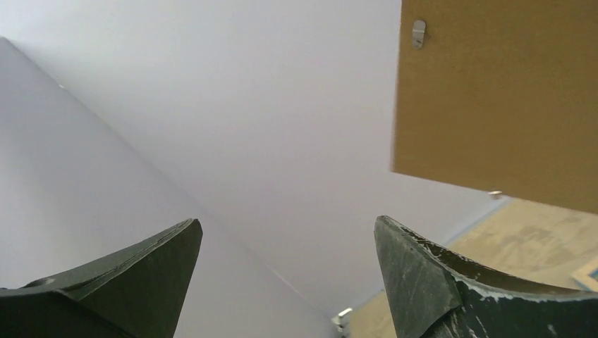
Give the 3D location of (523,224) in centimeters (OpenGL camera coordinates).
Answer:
(41.9, -10.1, -57.1)

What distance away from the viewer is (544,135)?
0.241 meters

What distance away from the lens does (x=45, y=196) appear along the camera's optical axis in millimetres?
410

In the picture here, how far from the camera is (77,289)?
0.218ft

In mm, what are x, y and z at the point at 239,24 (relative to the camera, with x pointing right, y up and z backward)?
(-118, 272, -555)

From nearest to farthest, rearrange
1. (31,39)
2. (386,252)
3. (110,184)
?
1. (386,252)
2. (110,184)
3. (31,39)

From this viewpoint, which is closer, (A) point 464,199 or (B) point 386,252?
(B) point 386,252

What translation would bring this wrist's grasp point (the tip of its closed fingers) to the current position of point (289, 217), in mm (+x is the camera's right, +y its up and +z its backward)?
(-24, -77, -534)

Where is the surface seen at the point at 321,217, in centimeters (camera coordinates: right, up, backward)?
(4.1, -10.3, -68.1)

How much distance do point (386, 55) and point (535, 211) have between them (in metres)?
0.412

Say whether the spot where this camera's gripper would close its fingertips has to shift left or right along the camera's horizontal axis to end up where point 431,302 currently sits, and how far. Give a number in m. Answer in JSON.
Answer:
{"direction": "right", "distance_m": 0.044}

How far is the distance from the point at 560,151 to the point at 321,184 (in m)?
0.444

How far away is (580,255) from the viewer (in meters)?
0.466

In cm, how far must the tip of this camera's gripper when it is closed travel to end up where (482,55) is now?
17.4

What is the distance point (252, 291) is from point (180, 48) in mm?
497

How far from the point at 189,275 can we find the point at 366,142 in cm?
53.5

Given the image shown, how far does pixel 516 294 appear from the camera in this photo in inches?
2.13

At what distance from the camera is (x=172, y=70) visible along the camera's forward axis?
0.584 m

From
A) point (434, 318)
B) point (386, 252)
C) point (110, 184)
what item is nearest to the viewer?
point (434, 318)

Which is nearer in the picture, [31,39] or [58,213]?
[58,213]

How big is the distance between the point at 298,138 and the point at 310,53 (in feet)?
0.544

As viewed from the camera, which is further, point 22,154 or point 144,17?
point 144,17

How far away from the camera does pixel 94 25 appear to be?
0.557 meters

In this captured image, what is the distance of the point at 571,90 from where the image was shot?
0.659 ft

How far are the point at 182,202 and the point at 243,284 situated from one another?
213 millimetres

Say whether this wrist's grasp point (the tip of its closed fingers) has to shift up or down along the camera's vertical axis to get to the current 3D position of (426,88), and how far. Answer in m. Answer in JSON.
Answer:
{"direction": "up", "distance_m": 0.092}

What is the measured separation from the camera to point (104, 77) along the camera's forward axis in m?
0.588
